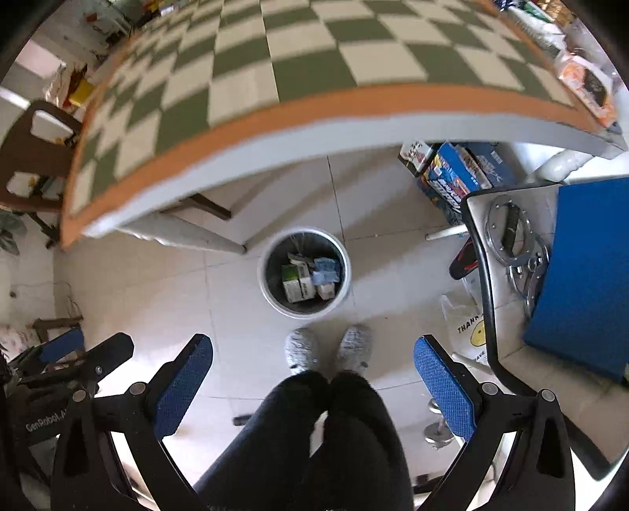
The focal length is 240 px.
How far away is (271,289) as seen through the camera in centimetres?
68.0

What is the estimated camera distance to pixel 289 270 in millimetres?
709

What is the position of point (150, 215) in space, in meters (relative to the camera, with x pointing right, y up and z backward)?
(-0.336, 0.108, -0.414)

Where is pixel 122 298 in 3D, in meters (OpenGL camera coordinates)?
(-1.066, -0.176, -1.042)

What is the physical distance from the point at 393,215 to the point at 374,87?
29.84 inches

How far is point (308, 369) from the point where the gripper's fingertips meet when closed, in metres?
0.73

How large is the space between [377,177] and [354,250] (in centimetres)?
31.7

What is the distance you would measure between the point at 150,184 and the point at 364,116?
0.21 m

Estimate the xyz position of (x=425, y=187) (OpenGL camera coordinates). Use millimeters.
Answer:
(437, 309, -829)

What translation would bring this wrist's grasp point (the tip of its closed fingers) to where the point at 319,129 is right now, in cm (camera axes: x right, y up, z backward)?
(0.5, 15.3, -5.3)

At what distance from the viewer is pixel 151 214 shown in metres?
0.42

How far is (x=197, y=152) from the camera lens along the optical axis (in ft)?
0.62

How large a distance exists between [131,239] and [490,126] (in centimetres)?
148.0

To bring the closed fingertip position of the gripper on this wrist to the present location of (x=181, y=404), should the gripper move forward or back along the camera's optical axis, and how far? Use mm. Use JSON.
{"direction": "back", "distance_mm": 57}

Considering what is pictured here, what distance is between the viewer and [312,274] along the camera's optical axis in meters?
0.69

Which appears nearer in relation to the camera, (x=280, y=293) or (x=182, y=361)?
(x=182, y=361)

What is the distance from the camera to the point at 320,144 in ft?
0.68

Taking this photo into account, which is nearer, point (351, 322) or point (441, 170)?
point (441, 170)

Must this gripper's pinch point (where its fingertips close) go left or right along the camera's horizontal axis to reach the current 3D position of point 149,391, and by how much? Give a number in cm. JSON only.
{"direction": "left", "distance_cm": 5.8}

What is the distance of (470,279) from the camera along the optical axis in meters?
0.81

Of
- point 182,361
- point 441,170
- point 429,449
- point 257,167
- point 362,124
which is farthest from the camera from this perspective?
point 429,449

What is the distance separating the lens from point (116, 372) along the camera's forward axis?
1.03 m

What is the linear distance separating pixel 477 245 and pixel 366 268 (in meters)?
0.48

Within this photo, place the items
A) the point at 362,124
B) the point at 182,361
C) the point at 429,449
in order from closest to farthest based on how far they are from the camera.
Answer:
the point at 182,361 < the point at 362,124 < the point at 429,449

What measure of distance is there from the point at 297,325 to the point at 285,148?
30.42 inches

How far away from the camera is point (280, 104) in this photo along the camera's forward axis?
18.1 centimetres

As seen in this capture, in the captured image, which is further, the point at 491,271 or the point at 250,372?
the point at 250,372
